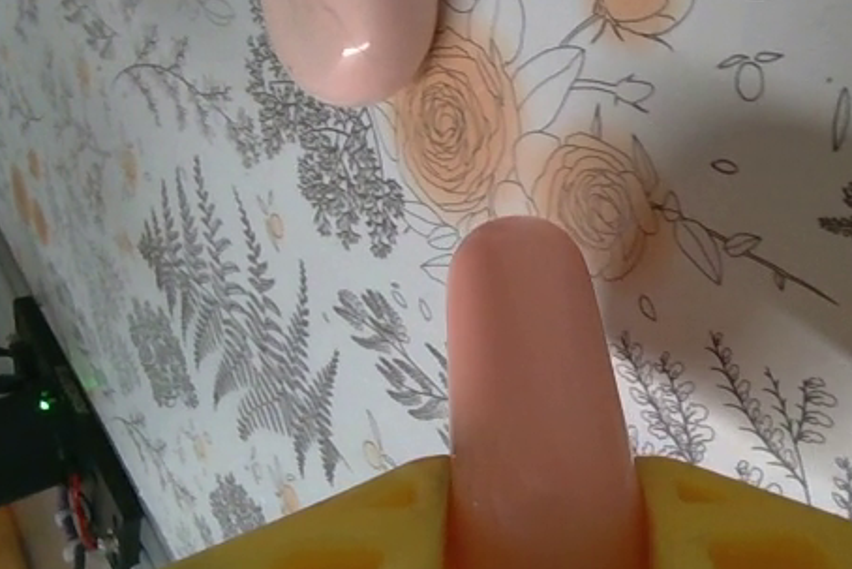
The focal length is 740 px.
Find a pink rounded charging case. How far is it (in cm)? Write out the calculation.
Location: (528, 365)
Edges: (452, 441), (628, 439)
Size in pixels = sqrt((628 - 452)**2 + (441 - 439)**2) = 176 px
Real size ~ 2.0 cm
Distance = focal length * real size / size in pixels = 740 * 2.0 / 176 = 8.4 cm
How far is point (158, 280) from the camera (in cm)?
30.5
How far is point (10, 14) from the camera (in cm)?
39.8
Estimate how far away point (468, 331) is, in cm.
9.4
